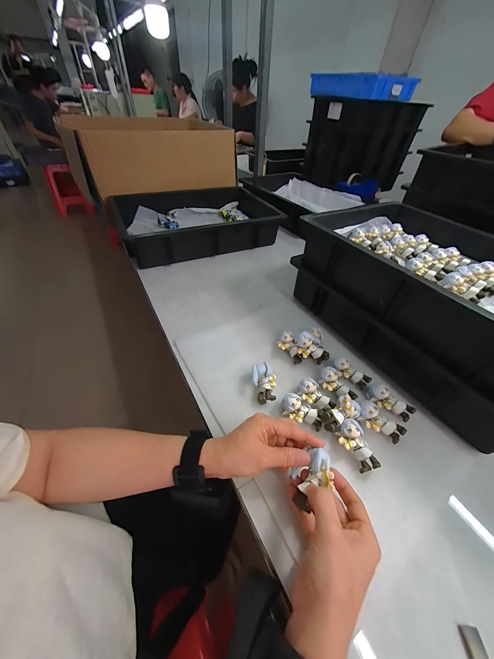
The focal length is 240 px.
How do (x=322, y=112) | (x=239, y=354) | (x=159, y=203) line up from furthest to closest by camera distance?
(x=322, y=112), (x=159, y=203), (x=239, y=354)

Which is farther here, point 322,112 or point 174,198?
point 322,112

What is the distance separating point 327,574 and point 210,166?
3.439ft

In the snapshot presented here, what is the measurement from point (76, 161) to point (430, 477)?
114.7cm

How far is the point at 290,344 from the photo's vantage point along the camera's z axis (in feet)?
1.380

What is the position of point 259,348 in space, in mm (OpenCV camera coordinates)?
(23, 35, 444)

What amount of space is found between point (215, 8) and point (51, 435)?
2797 mm

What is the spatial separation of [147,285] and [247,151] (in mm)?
1817

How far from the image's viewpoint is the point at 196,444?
0.279m

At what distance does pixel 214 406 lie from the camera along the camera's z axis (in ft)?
1.162

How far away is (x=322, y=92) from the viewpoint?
0.962 m

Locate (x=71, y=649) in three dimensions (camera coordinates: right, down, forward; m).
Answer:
(-0.127, 0.232, 0.171)

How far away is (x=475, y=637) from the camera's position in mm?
211

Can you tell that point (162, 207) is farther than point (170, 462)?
Yes

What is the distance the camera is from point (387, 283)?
1.151 feet

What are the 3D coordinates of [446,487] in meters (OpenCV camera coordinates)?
(0.252, 0.200, 0.299)

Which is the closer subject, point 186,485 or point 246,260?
point 186,485

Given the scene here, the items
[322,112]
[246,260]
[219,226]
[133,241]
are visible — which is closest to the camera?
[133,241]

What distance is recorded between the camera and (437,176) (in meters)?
0.617

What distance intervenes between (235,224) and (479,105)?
3.113 ft

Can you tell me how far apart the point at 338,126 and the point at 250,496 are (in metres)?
1.301

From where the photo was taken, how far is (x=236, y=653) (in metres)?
0.201

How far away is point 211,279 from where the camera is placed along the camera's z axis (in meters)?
0.589
